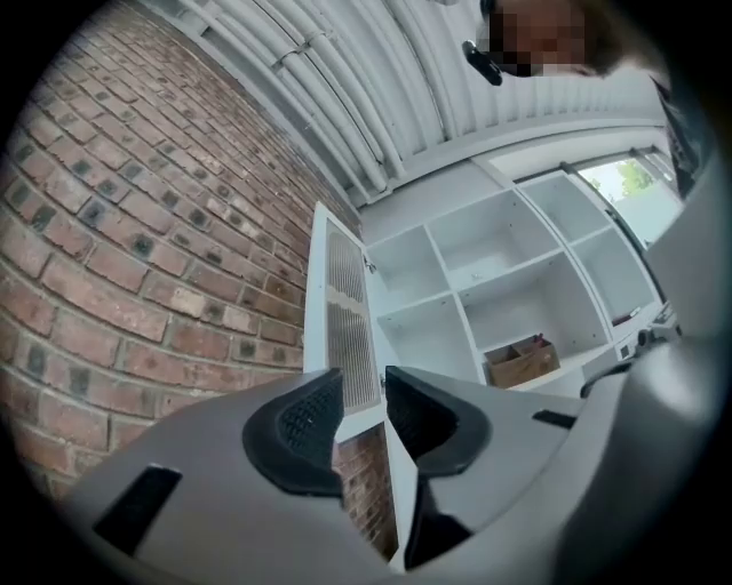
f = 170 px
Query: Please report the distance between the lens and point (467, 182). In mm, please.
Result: 1021 mm.
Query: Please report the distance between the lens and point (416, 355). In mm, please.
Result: 687 mm.
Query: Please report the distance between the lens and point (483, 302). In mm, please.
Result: 603 mm.
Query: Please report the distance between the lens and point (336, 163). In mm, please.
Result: 1073 mm.
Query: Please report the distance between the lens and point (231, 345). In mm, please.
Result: 276 mm.
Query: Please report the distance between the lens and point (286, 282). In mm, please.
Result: 467 mm.
